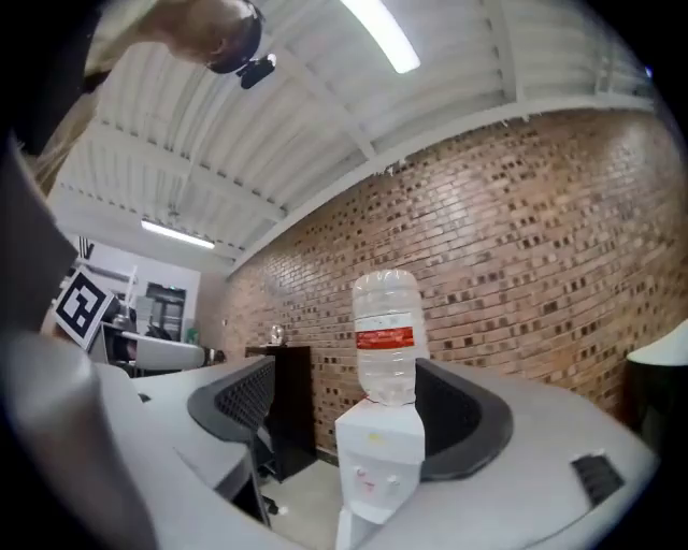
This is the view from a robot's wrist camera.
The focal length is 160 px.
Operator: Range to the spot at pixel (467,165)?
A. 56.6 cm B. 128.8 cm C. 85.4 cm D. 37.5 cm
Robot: C.
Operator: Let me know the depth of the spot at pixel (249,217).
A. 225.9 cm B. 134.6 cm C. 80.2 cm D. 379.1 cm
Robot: A.
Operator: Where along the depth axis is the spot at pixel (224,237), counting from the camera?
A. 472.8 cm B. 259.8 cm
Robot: B.
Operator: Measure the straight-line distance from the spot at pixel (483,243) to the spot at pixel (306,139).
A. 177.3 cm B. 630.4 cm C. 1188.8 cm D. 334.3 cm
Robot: A.
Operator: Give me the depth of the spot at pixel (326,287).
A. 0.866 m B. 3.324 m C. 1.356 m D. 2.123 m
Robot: C.
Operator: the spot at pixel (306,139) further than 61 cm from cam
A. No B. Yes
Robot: B.
